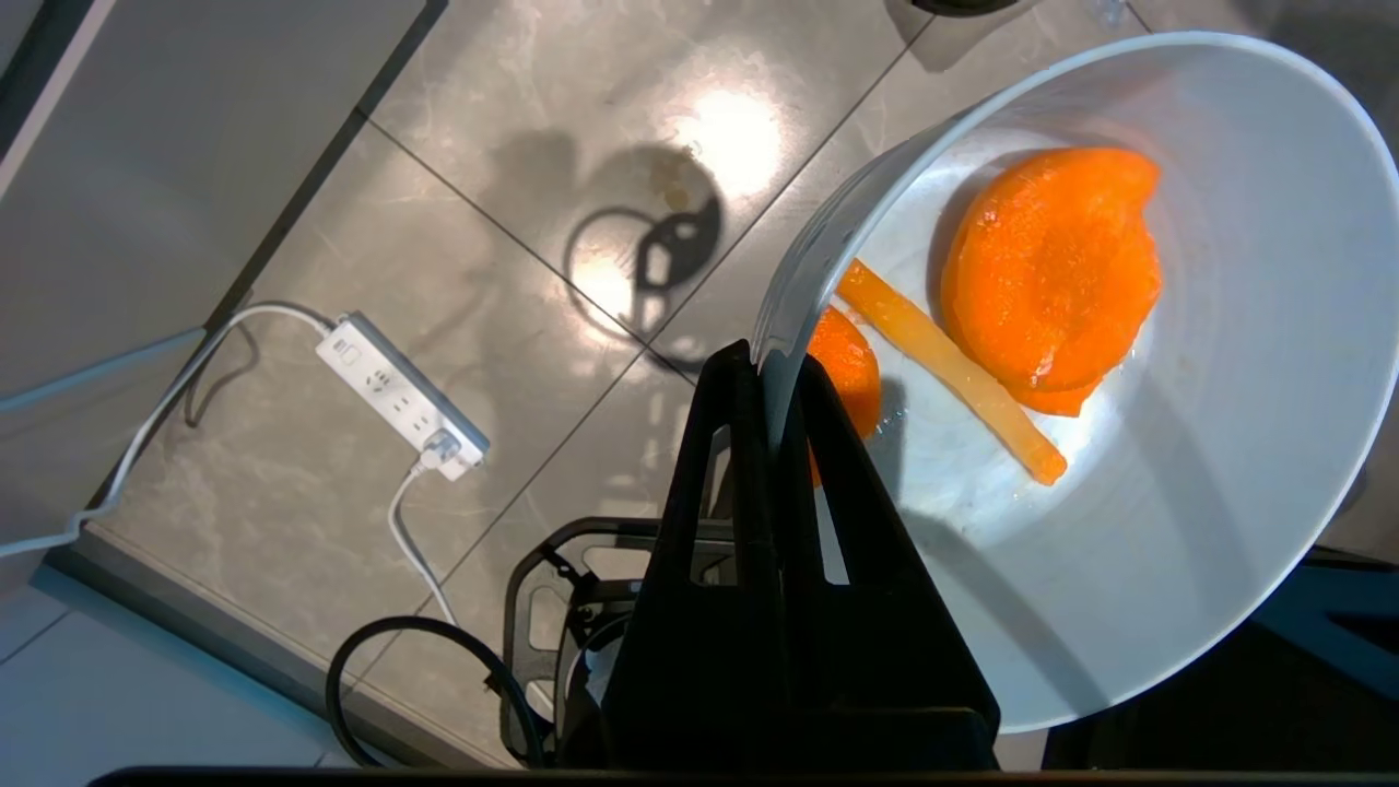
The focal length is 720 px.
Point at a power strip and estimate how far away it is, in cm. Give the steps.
Position in the image: (356, 351)
Opposite edges: (334, 329), (473, 466)
Span in pixels = sqrt((473 - 334)^2 + (466 - 329)^2) = 195 px
Actual span: about 21.0 cm
Distance from the camera = focal length * actual span / span in pixels = 720 * 21.0 / 195 = 77.5 cm
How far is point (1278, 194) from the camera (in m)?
0.114
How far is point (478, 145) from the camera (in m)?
0.742
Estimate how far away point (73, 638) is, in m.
0.769
